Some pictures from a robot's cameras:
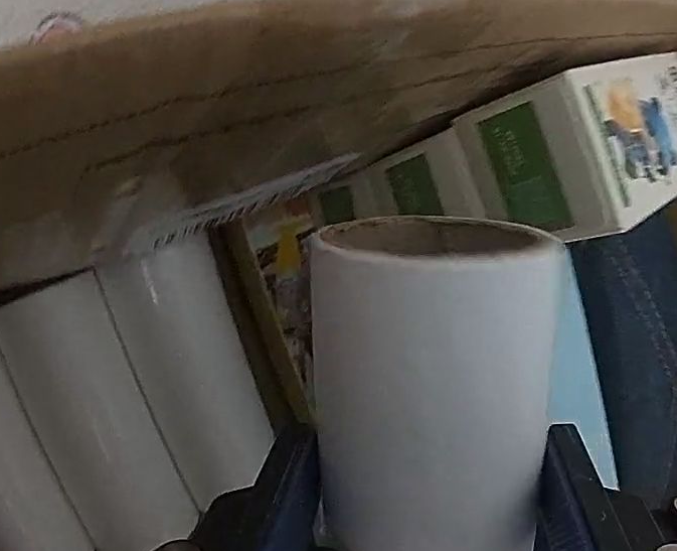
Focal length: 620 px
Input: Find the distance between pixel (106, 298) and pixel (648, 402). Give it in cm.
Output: Approximately 19.9 centimeters
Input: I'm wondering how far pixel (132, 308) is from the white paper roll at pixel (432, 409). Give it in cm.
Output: Approximately 14.0 centimeters
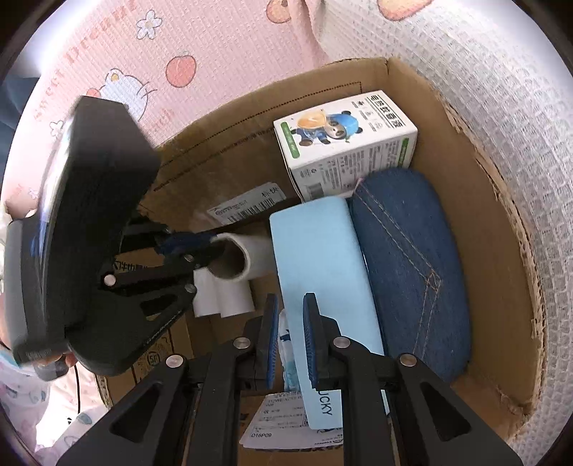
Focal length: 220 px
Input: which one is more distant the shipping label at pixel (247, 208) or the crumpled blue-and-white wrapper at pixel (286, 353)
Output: The shipping label
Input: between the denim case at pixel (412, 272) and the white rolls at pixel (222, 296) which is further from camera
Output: The white rolls
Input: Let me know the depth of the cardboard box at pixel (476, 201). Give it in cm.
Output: Approximately 7.9 centimeters
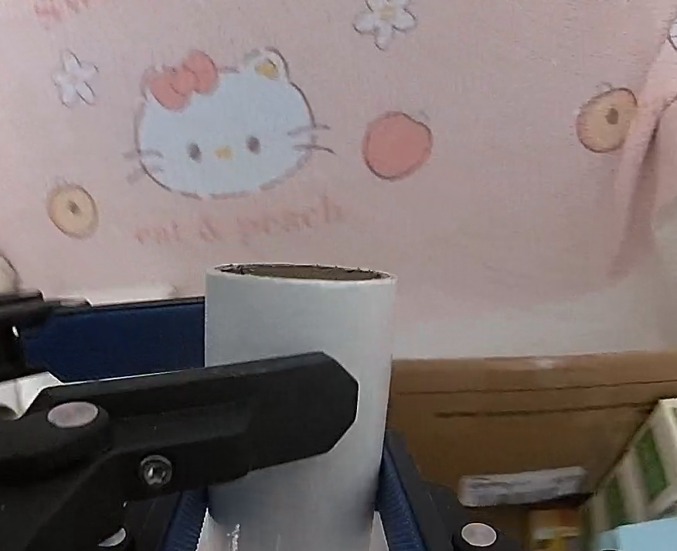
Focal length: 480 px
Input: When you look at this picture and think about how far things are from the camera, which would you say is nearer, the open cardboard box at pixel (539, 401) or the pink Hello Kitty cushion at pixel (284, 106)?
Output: The open cardboard box
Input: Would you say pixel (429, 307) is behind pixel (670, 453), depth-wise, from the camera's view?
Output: Yes
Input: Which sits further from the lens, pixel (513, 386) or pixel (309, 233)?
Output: Pixel (309, 233)
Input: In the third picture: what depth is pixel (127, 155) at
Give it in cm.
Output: Approximately 44.2 centimeters
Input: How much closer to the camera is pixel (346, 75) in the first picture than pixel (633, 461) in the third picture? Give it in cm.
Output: 10.3 centimeters
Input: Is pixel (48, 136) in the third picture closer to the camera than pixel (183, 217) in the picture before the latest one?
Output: No
